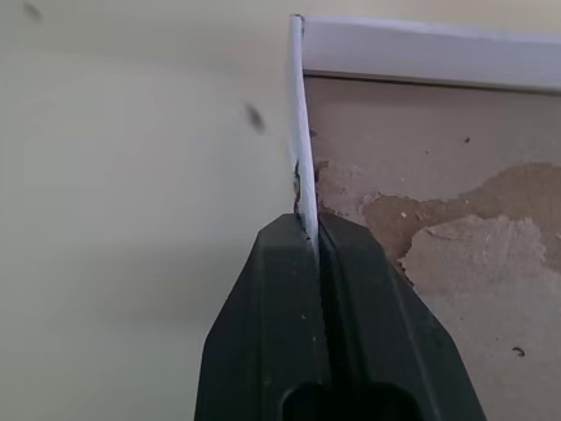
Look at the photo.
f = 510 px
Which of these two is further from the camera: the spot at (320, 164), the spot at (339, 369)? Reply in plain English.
The spot at (320, 164), it's more distant.

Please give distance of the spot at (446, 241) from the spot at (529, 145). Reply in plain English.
Somewhere around 0.038 m.

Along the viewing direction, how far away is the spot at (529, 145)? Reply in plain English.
It's roughly 0.130 m from the lens.

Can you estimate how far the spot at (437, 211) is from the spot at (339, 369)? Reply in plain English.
Straight line: 0.064 m.

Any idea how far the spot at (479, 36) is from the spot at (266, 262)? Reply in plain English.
approx 0.085 m

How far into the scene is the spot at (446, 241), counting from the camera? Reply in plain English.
The spot at (446, 241) sits about 0.116 m away.

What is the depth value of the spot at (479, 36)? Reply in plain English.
Estimated at 0.121 m.

